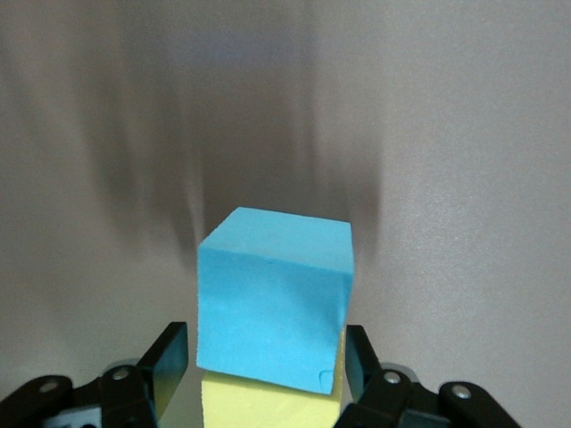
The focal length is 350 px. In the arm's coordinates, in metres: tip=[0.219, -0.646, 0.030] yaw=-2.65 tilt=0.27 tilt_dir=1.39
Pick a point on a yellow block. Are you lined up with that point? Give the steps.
Yellow block: at (236, 401)
Spot straight below the gripper: (266, 348)
Offset right in the image ≈ -0.008 m
Offset up in the image ≈ -0.011 m
Image right, in the arm's axes = (cos(yaw), sin(yaw)) = (cos(-2.65), sin(-2.65)) = (-0.882, -0.472)
Image up, in the arm's axes = (-sin(yaw), cos(yaw)) = (0.472, -0.882)
Move = offset right × image right + offset up × image up = -0.008 × (-0.882, -0.472) + (-0.011) × (0.472, -0.882) = (0.002, 0.013) m
Target = tip + move = (0.219, -0.646) + (0.002, 0.013) = (0.221, -0.633) m
Distance to move = √(0.002² + 0.013²) = 0.013 m
Lined up (within 0.02 m)? 0.013 < 0.02, so yes
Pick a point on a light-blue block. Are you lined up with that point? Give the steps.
Light-blue block: at (277, 269)
Spot straight below the gripper: (266, 348)
Offset right in the image ≈ 0.010 m
Offset up in the image ≈ 0.051 m
Image right, in the arm's axes = (cos(yaw), sin(yaw)) = (cos(-2.65), sin(-2.65)) = (-0.882, -0.472)
Image up, in the arm's axes = (-sin(yaw), cos(yaw)) = (0.472, -0.882)
Move = offset right × image right + offset up × image up = 0.010 × (-0.882, -0.472) + 0.051 × (0.472, -0.882) = (0.015, -0.050) m
Target = tip + move = (0.219, -0.646) + (0.015, -0.050) = (0.234, -0.696) m
Distance to move = √(0.015² + (-0.050)²) = 0.052 m
Lined up (within 0.02 m)? 0.052 ≥ 0.02, so no
